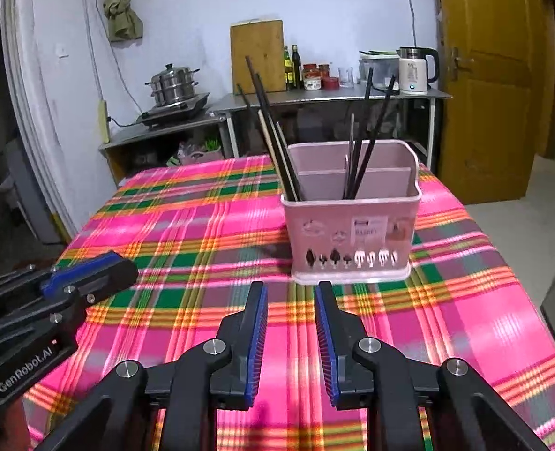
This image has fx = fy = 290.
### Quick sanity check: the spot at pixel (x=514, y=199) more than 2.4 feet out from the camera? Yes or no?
yes

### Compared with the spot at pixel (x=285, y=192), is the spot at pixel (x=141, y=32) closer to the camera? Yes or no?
no

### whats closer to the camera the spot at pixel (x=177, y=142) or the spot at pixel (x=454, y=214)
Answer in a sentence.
That would be the spot at pixel (x=454, y=214).

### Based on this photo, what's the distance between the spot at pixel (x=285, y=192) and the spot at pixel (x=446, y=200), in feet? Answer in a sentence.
It comes to 1.0 feet.

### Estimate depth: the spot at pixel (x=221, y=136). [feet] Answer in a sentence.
The depth is 4.6 feet.

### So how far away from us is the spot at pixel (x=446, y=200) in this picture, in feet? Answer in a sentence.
It's 1.4 feet away.

